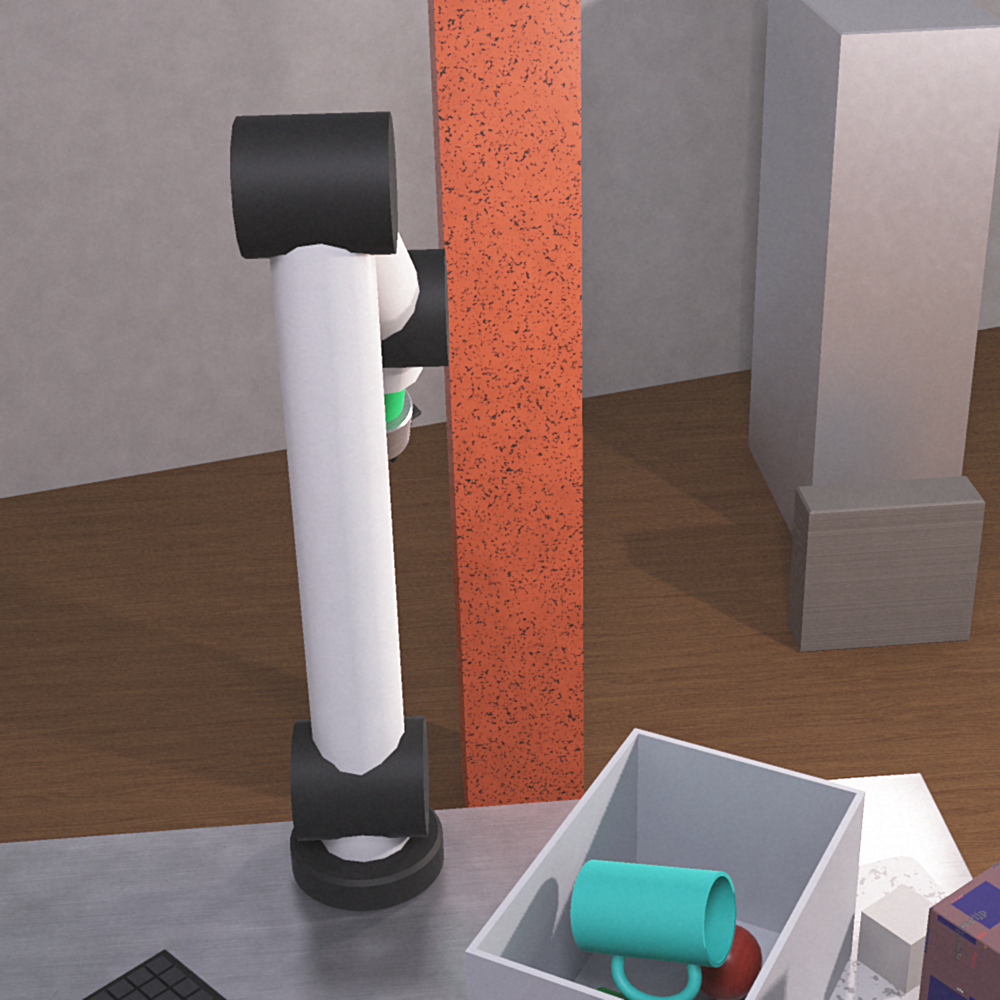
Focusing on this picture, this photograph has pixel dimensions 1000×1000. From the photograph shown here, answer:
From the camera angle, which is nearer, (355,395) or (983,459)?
(355,395)

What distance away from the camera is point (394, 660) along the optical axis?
1467 millimetres

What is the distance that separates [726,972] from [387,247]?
24.68 inches

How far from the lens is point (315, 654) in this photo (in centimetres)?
144.7

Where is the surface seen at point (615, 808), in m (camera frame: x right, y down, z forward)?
(0.096, 0.256, 1.445)

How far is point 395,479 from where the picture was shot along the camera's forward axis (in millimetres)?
3945

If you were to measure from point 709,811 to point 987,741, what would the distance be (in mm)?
1692

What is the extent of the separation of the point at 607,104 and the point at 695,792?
2.781 meters

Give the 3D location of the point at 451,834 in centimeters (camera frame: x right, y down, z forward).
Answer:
(-4.5, 31.1, 161.7)

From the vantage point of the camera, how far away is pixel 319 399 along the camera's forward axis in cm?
133.3

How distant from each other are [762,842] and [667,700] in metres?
1.698

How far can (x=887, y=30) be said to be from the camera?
3054mm

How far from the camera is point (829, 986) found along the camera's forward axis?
140.5cm

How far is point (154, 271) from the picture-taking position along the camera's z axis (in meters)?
3.804

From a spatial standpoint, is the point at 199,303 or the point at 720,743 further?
the point at 199,303

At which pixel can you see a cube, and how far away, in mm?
(895,937), 1408 mm

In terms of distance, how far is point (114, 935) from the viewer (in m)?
1.507

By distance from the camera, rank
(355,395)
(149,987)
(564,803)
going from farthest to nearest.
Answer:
1. (564,803)
2. (149,987)
3. (355,395)
